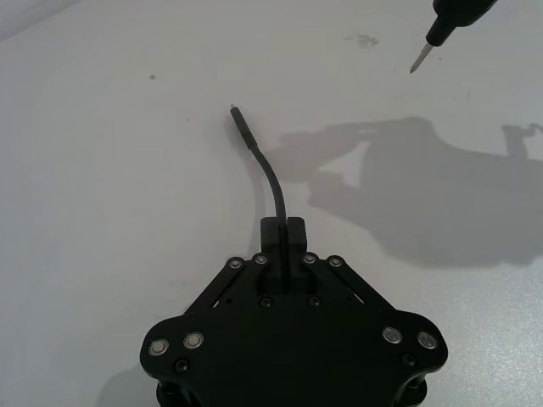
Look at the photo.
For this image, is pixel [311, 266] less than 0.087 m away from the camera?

No

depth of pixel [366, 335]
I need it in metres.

Close to 0.094 m.

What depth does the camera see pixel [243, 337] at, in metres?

Roughly 0.093 m.

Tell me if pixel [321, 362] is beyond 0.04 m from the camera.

Yes

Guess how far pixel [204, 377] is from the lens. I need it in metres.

The depth is 0.084 m.

